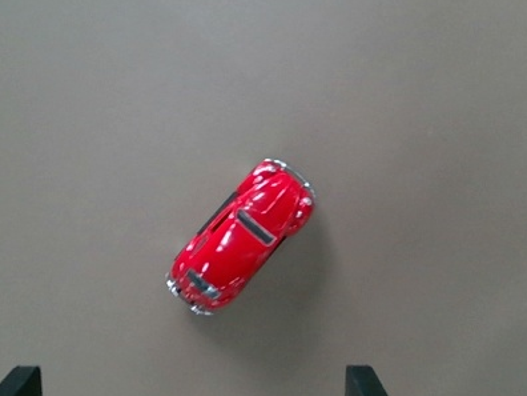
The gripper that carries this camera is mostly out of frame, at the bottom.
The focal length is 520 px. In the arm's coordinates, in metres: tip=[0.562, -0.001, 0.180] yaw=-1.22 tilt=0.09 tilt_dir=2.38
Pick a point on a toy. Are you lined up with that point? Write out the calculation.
Toy: pixel (241, 236)
Spot straight below the gripper: (227, 263)
Offset right in the picture ~ 0.009 m
Offset up in the picture ~ 0.015 m
Picture right, in the arm's axes = (cos(yaw), sin(yaw)) = (cos(-1.22), sin(-1.22)) = (0.344, -0.939)
Picture up, in the arm's axes = (-sin(yaw), cos(yaw)) = (0.939, 0.344)
Move = offset right * picture right + offset up * picture up = 0.009 * (0.344, -0.939) + 0.015 * (0.939, 0.344) = (0.017, -0.003) m
New position = tip + move = (0.562, -0.001) + (0.017, -0.003) = (0.579, -0.004) m
Distance to move = sqrt(0.017**2 + (-0.003)**2) = 0.017 m
Lined up (within 0.02 m)? 0.017 < 0.02, so yes
